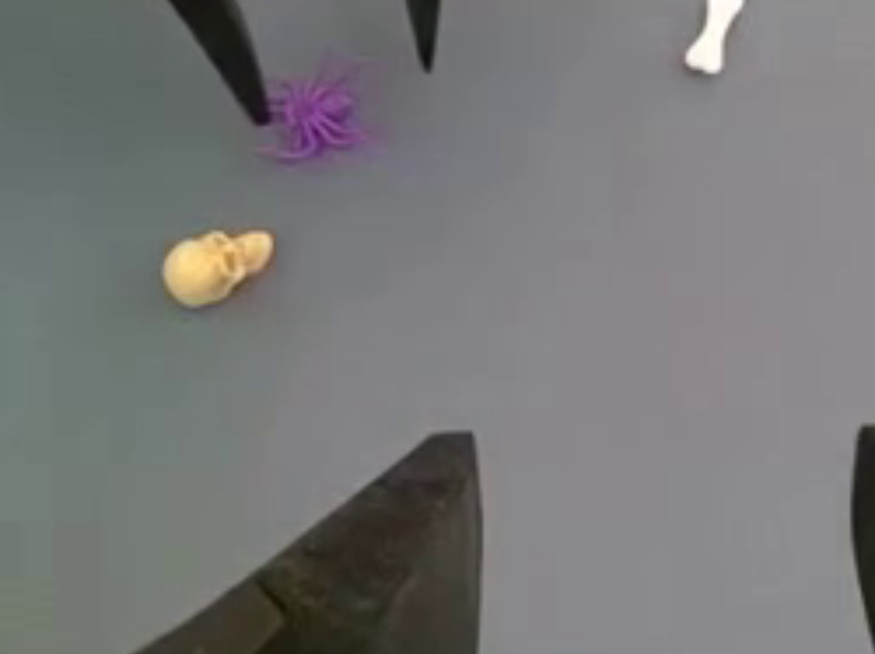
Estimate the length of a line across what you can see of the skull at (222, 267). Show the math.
Actual size ≈ 2.3 cm
Opposite edges: (162, 272), (266, 264)
Size in the image = √((266 − 162)² + (272 − 264)²) = 104 px
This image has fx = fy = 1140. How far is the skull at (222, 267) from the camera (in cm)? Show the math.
Distance = focal length × actual size ÷ size in the image = 1140 × 2.3 ÷ 104 = 25.2 cm
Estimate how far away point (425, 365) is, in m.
0.265
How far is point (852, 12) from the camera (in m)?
0.305
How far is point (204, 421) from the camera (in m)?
0.258
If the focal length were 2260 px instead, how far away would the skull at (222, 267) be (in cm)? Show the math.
Distance = focal length × actual size ÷ size in the image = 2260 × 2.3 ÷ 104 = 50.0 cm
